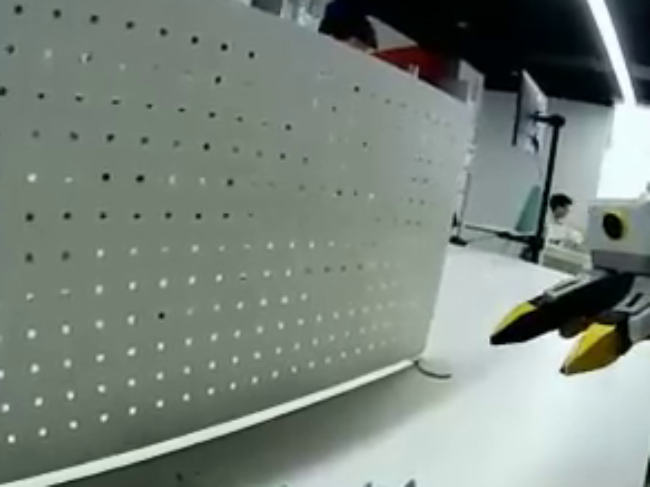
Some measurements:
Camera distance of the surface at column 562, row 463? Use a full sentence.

Along the camera's viewing axis, the surface at column 562, row 463 is 41.6 centimeters out.

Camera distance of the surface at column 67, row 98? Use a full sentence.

Along the camera's viewing axis, the surface at column 67, row 98 is 25.3 centimeters out.

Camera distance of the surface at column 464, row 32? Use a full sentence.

Along the camera's viewing axis, the surface at column 464, row 32 is 415.0 centimeters out.

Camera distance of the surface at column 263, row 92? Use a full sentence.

Along the camera's viewing axis, the surface at column 263, row 92 is 36.2 centimeters out.

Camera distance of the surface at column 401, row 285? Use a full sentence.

Along the camera's viewing axis, the surface at column 401, row 285 is 57.7 centimeters out.

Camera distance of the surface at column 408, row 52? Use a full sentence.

Along the camera's viewing axis, the surface at column 408, row 52 is 449.8 centimeters out.

